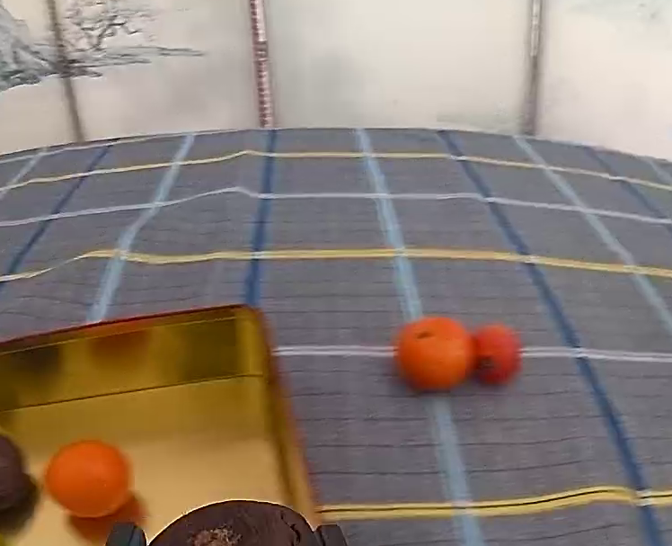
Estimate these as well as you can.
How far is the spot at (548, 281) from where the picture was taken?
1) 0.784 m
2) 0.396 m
2
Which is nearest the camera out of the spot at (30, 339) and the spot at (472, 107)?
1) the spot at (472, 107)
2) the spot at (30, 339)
2
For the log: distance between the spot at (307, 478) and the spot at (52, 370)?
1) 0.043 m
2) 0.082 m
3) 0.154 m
3
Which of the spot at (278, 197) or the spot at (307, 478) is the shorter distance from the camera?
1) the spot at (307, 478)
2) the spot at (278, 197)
1
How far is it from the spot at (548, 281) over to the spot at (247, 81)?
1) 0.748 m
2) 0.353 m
1
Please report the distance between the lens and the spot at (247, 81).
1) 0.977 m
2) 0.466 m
1
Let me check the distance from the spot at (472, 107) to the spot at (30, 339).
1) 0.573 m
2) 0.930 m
2
